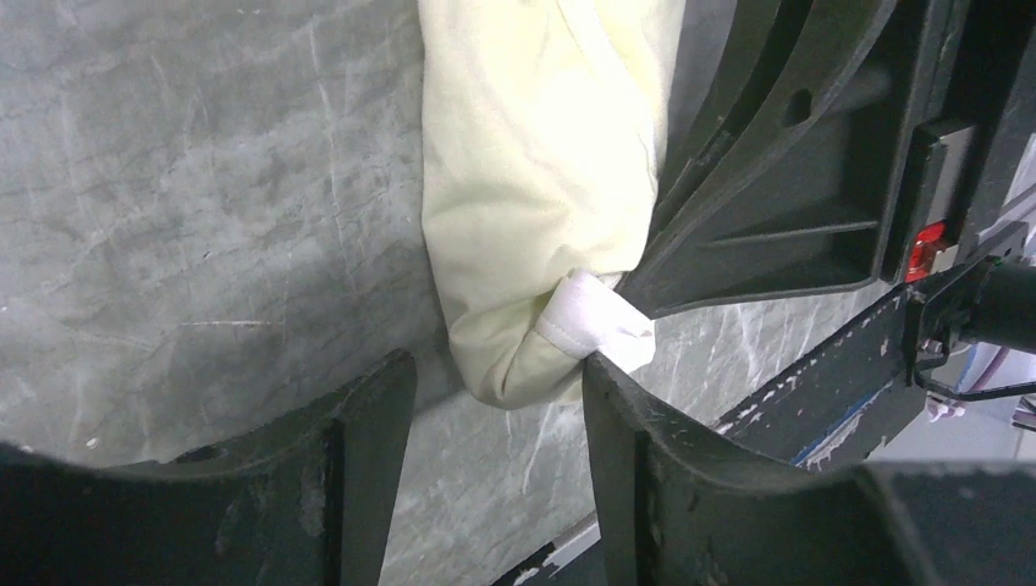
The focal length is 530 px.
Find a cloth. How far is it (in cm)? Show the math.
Location: (549, 70)
Edge pixels: (423, 203), (652, 203)
Span in the image = 652 - 423 = 229 px
Actual span ≈ 6.7 cm
Distance from the camera = focal length * actual span / span in the image = 530 * 6.7 / 229 = 15.5 cm
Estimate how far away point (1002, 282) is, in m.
0.376
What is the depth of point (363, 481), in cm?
10.4
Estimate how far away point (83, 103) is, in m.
0.101
